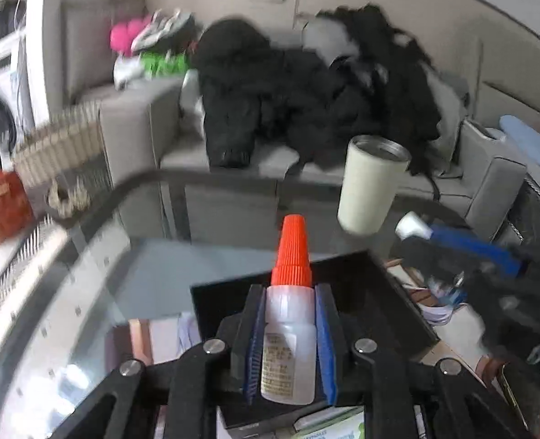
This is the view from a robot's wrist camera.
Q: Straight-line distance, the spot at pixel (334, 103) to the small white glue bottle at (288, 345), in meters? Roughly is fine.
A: ~0.79 m.
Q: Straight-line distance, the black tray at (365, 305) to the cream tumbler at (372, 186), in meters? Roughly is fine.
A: ~0.15 m.
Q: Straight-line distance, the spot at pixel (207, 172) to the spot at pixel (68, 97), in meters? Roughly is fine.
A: ~1.04 m.
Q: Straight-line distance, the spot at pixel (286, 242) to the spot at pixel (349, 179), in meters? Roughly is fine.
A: ~0.27 m.
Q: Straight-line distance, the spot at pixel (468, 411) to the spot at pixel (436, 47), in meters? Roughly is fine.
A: ~1.54 m.
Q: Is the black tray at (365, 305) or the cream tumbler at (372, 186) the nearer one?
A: The black tray.
